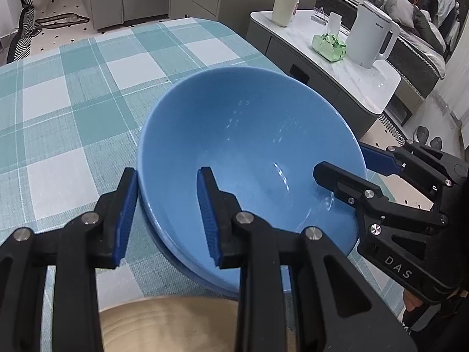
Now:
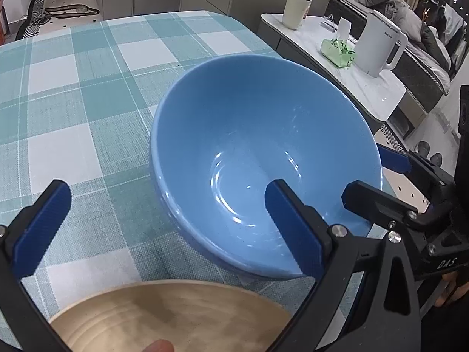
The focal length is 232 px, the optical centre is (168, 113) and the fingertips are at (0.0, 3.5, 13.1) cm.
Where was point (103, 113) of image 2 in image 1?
[96, 136]
